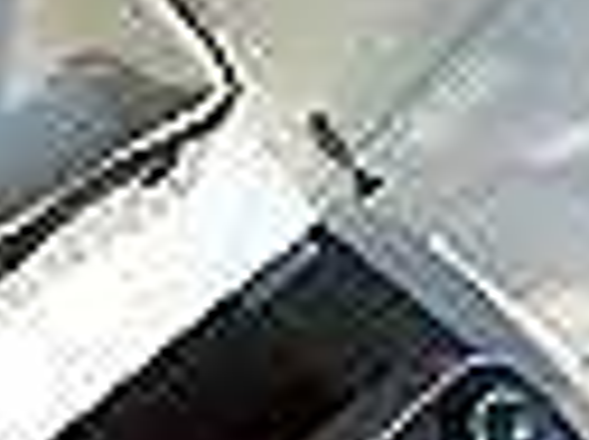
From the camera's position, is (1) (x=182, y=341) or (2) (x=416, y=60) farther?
(1) (x=182, y=341)

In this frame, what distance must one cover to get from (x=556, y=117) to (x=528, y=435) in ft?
0.779

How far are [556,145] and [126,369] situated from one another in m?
0.418

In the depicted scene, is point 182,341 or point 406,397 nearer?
point 406,397

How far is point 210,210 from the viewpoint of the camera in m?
0.840

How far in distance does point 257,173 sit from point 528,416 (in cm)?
38.3

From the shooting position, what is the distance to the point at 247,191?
86.0 cm

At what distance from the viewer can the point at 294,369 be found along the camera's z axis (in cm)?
89.1

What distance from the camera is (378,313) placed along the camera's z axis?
94.2 cm

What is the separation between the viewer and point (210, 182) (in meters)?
0.850

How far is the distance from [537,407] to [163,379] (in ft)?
1.234

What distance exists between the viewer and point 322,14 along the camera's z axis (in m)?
0.687

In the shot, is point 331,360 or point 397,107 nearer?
point 397,107

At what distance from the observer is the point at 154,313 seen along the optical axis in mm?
788

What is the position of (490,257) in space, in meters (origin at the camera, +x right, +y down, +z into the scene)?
(0.180, 0.035, 0.755)

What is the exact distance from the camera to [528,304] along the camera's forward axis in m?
0.770

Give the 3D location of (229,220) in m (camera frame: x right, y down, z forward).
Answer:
(-0.061, 0.000, 0.843)

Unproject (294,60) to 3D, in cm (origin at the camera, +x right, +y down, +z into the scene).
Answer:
(0.2, -14.2, 75.5)

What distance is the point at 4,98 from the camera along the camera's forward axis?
833 mm

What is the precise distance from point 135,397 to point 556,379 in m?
0.408

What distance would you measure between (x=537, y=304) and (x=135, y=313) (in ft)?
1.192
